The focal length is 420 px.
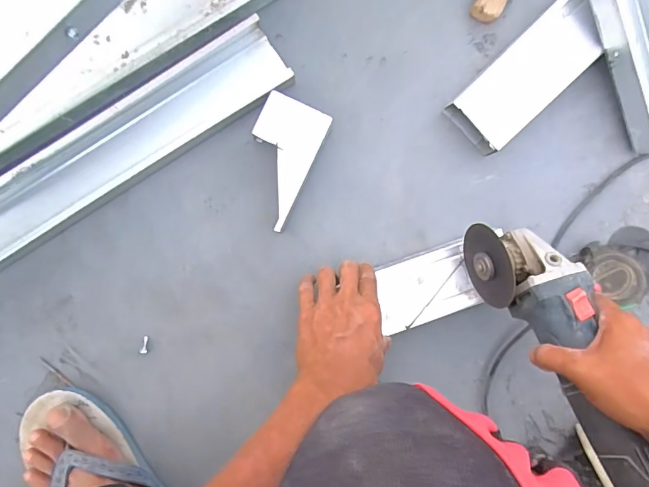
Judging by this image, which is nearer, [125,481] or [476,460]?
[476,460]

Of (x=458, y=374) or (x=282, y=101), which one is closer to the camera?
(x=282, y=101)

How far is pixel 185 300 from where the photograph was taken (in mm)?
511

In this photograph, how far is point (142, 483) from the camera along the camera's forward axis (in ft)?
1.55

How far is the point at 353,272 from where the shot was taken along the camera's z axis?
448 millimetres

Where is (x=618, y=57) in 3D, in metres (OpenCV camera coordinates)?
(0.331, -0.210, 0.479)

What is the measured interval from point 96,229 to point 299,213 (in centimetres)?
23.5

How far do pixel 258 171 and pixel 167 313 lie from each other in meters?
0.20

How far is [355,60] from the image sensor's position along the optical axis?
0.51m

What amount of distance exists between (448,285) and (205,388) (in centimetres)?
31.2

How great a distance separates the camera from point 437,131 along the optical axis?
516 mm

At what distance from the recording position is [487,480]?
0.429ft

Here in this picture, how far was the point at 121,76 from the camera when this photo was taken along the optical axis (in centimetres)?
46.6

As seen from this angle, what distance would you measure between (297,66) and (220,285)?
0.28 m

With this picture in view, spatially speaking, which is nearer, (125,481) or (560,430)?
(125,481)

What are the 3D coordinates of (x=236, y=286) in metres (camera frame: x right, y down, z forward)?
(-0.105, 0.051, 0.508)

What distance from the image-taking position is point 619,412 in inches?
13.14

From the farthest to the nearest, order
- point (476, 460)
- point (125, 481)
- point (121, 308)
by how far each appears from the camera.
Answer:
point (121, 308), point (125, 481), point (476, 460)

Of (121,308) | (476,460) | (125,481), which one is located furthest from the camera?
(121,308)

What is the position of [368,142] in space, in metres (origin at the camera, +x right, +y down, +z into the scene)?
(0.054, -0.122, 0.514)

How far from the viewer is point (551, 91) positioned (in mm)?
499

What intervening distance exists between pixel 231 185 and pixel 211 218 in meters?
0.05

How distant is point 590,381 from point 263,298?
1.100ft
